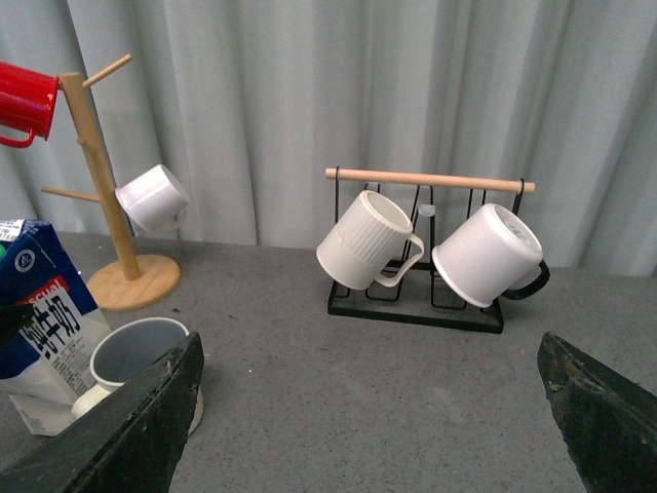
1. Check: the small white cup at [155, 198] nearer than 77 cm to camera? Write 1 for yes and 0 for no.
1
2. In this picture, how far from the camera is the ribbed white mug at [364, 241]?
approx. 46.5 cm
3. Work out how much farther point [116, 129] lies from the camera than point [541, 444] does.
approx. 21.7 cm
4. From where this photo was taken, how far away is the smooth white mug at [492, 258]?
approx. 43.5 cm
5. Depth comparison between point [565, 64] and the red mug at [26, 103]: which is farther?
point [565, 64]
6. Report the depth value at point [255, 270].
approx. 63.5 cm
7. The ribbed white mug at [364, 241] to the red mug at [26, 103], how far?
approx. 38.5 cm
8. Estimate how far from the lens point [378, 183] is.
approx. 53.5 cm
